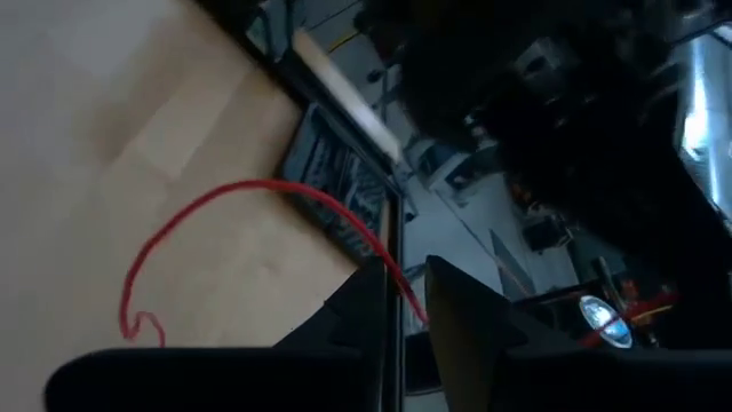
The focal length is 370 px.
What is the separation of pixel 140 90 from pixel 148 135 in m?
0.043

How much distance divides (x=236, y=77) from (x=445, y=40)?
0.393 m

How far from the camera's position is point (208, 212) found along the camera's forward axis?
0.323m

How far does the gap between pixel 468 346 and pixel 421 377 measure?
3.121 feet

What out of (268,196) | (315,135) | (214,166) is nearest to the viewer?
(214,166)

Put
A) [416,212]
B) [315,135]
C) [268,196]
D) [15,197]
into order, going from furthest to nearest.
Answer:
[416,212]
[315,135]
[268,196]
[15,197]

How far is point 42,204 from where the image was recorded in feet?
0.741

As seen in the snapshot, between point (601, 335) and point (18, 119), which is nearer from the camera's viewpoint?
point (18, 119)

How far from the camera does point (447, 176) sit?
196.1cm

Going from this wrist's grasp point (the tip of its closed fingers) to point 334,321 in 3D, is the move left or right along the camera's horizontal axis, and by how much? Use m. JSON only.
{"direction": "left", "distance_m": 0.017}

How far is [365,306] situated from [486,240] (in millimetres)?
3948

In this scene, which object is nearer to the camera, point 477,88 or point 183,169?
point 477,88

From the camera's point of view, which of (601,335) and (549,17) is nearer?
(549,17)

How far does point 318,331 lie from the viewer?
63 millimetres

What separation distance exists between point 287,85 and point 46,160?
12.05 inches

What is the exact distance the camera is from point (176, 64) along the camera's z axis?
0.357 metres

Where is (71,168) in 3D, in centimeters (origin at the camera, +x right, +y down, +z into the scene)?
(-19.9, -2.7, 24.6)

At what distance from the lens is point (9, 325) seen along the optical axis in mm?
194

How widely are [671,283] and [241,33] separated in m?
0.476

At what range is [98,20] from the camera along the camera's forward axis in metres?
0.307

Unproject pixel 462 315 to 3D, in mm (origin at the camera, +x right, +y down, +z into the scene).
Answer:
(19, 22, 75)

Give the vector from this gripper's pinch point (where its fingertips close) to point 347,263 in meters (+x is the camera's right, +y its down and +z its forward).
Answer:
(-0.037, 0.050, 0.351)

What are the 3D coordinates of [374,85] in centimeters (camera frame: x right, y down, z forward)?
(4.4, -94.7, 284.9)

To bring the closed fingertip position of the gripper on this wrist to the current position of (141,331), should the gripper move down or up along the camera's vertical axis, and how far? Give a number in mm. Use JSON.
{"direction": "down", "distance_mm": 62}

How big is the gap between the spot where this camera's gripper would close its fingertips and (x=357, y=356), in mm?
61

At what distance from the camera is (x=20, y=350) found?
0.193 m

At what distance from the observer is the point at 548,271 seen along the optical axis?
197.50 inches
